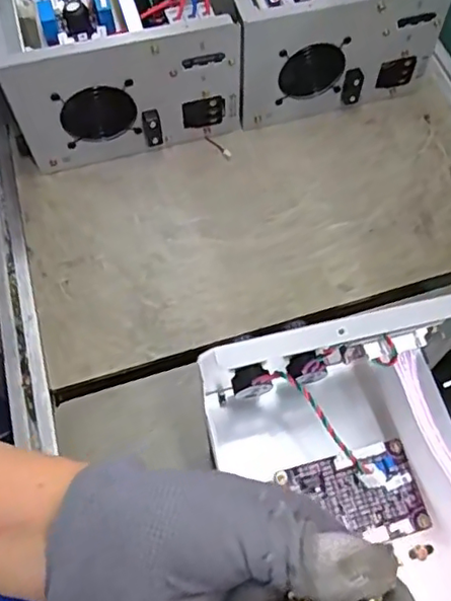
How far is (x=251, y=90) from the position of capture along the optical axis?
729 millimetres

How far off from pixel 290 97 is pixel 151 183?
0.21 meters

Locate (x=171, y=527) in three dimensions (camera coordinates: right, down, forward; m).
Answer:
(-0.021, 0.088, 0.243)

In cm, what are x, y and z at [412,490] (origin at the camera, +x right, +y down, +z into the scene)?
(12.8, 12.8, 41.5)

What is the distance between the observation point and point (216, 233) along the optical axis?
0.73 meters

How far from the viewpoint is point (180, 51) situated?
0.64m

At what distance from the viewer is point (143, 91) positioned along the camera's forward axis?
68.2 cm

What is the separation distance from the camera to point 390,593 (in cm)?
22.7

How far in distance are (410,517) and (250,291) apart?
1.104 ft

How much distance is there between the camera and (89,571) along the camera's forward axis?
0.24m

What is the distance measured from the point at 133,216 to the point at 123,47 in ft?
0.66

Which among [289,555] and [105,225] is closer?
[289,555]

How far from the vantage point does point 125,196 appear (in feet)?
2.46

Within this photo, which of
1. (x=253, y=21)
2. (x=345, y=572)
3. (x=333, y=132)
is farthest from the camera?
(x=333, y=132)

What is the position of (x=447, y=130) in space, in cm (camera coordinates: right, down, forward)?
(30.9, -23.7, 79.6)

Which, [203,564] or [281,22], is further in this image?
[281,22]

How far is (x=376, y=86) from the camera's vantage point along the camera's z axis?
778mm

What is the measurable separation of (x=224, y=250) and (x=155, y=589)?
0.51 m

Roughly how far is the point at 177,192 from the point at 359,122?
0.27 metres

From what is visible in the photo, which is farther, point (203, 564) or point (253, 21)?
point (253, 21)

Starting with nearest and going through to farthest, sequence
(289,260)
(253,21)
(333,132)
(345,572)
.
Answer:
1. (345,572)
2. (253,21)
3. (289,260)
4. (333,132)

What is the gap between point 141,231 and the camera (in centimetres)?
73.0

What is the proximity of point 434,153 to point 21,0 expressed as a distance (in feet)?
1.84
